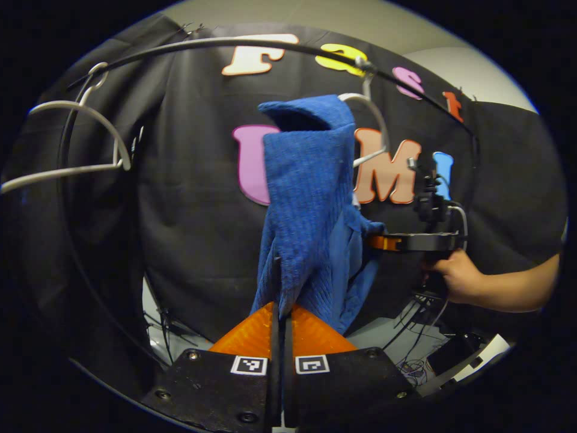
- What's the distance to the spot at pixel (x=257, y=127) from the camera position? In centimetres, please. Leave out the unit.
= 49.9
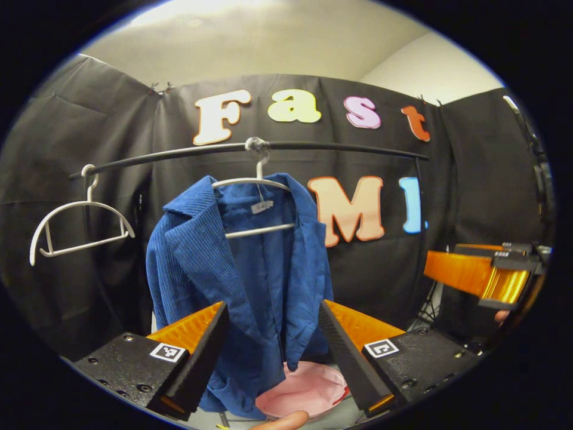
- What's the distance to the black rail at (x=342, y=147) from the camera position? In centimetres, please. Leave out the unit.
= 35.9
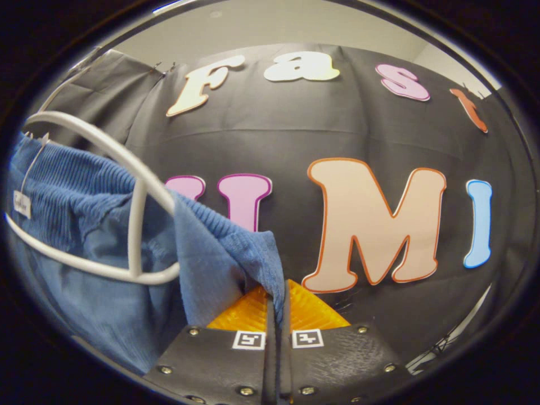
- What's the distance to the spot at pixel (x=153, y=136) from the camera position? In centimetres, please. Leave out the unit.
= 47.6
